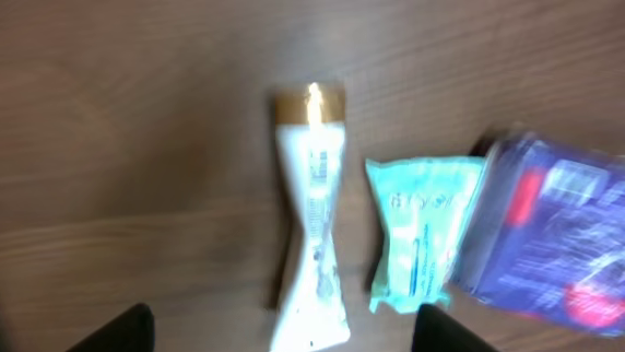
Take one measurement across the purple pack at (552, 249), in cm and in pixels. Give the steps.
Actual size ≈ 11.8 cm
Edges: (535, 316), (578, 151)
Size in the image = √((578 − 535)² + (316 − 151)²) = 171 px
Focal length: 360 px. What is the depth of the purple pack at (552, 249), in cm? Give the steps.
Depth = focal length × actual size ÷ size in the image = 360 × 11.8 ÷ 171 = 24.8 cm
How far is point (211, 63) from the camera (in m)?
0.26
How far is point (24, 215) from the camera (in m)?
0.29
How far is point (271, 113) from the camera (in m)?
0.27
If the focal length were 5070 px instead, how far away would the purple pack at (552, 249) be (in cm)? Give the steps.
Depth = focal length × actual size ÷ size in the image = 5070 × 11.8 ÷ 171 = 349.9 cm
